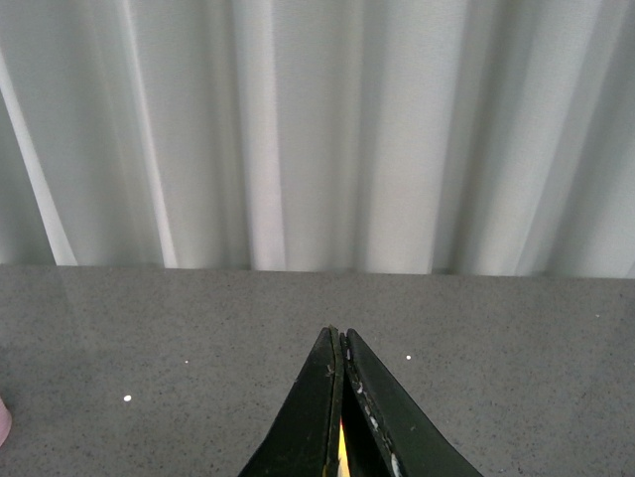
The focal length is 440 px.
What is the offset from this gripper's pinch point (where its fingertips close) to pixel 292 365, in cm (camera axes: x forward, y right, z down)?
(36.5, -3.0, 11.3)

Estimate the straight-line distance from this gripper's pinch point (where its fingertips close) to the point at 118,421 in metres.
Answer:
0.384

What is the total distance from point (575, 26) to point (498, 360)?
36.1cm

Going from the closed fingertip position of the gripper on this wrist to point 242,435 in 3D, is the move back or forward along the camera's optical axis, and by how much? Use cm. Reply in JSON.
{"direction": "forward", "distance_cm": 28.6}

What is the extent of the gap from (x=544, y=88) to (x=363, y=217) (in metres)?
0.258

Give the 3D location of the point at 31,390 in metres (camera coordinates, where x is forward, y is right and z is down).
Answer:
(0.431, -0.295, 0.156)

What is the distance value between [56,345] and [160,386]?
0.155 m

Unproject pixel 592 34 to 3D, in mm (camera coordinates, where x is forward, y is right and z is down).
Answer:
(473, 288, -214)

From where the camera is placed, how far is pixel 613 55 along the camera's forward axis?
521 millimetres

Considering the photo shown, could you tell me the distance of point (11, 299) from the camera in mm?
566

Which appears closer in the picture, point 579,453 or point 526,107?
point 579,453

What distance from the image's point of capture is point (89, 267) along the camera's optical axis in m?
0.639

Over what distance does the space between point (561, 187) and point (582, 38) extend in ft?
0.651

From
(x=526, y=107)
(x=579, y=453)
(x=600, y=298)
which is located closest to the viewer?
(x=579, y=453)

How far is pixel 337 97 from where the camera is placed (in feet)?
1.718

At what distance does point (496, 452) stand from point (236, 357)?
0.872 ft

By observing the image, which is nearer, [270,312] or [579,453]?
[579,453]

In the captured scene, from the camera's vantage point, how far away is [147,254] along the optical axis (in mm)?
689

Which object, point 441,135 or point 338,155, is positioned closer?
point 441,135

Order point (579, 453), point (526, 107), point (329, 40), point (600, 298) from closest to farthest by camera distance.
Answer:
point (579, 453) < point (329, 40) < point (526, 107) < point (600, 298)

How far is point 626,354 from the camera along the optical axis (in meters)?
0.491

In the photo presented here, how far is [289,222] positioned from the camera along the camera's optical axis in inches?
22.67

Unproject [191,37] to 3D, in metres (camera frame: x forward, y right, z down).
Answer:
(0.489, -0.144, -0.229)

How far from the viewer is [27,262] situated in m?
0.675

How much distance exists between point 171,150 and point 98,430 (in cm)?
32.1

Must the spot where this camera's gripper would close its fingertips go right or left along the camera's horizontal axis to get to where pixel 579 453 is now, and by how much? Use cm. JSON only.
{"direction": "right", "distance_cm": 22.1}

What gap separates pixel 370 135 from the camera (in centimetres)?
54.7
